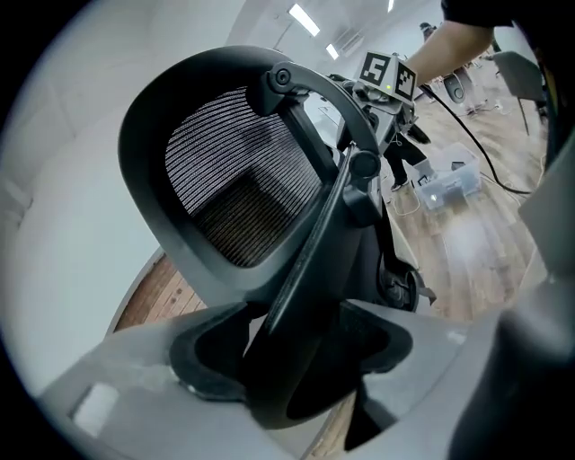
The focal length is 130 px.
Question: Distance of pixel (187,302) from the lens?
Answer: about 62.1 cm

